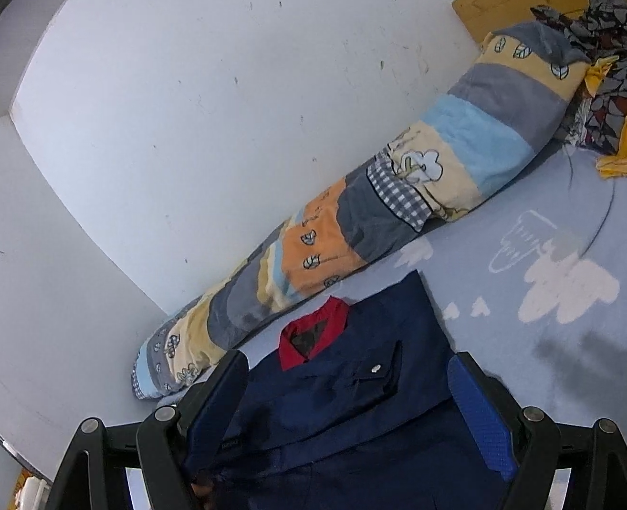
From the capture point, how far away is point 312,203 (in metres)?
0.976

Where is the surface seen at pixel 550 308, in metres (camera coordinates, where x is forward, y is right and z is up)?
(0.230, 0.248, -0.054)

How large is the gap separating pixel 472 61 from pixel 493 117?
2.258 feet

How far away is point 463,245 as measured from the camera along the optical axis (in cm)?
42.5

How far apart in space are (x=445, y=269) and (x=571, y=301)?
215 mm

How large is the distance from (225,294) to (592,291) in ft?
2.534

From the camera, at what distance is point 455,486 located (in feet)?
0.550

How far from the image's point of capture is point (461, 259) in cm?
40.7

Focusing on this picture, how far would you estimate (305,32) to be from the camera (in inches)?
32.58

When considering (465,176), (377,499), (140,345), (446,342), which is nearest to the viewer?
(377,499)

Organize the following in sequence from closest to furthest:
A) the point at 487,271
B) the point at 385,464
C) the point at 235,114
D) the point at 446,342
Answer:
the point at 385,464, the point at 446,342, the point at 487,271, the point at 235,114

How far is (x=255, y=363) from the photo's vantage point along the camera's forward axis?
0.631 metres

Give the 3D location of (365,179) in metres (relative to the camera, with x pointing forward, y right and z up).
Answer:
(0.581, 0.105, 0.156)

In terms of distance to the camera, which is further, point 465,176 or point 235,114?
point 235,114

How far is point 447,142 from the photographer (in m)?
0.493

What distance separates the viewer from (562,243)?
268 mm

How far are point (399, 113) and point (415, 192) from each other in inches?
24.41

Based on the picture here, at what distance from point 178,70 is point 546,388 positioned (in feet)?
4.315

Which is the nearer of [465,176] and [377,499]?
[377,499]

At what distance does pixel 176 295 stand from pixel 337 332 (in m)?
1.119

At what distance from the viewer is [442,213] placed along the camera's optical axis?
0.487m

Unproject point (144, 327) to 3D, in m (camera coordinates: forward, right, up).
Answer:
(1.206, -0.819, -0.328)

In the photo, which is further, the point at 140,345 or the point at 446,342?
the point at 140,345
